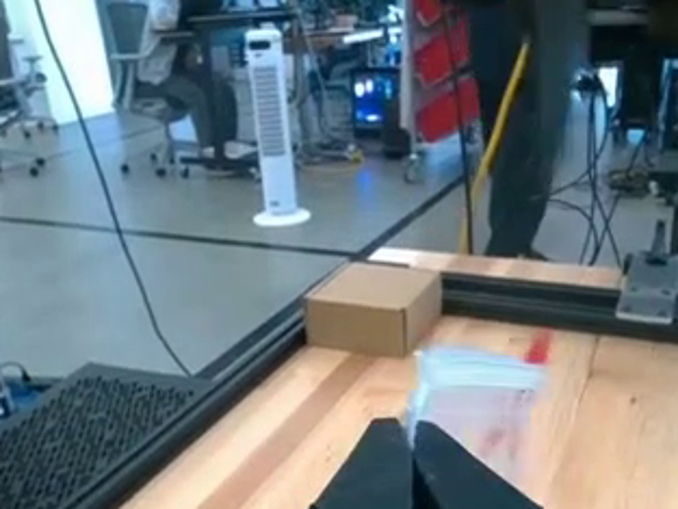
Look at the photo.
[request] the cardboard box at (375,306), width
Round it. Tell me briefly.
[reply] Best guess: 14 centimeters.
